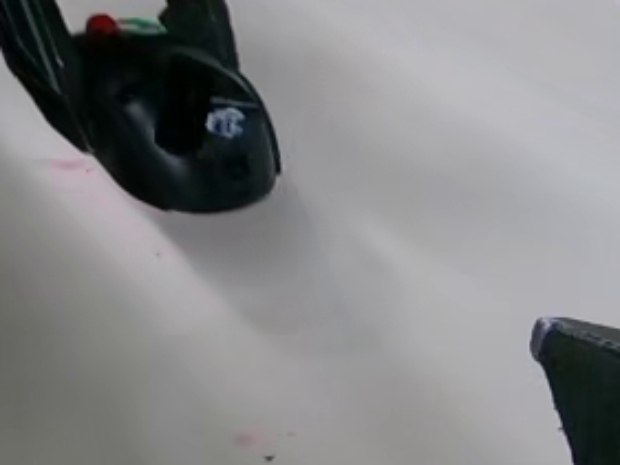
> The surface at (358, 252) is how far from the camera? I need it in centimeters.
36.1 cm
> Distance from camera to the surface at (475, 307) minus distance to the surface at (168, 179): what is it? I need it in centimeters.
4.7 cm
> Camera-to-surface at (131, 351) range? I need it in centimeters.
29.4 cm
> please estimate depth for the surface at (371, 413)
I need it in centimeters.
29.1 cm
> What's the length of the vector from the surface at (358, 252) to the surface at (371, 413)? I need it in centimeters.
8.7 cm
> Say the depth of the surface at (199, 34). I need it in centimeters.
33.7 cm
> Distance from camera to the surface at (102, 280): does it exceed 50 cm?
No
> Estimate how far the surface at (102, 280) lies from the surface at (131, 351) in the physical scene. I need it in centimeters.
3.9 cm
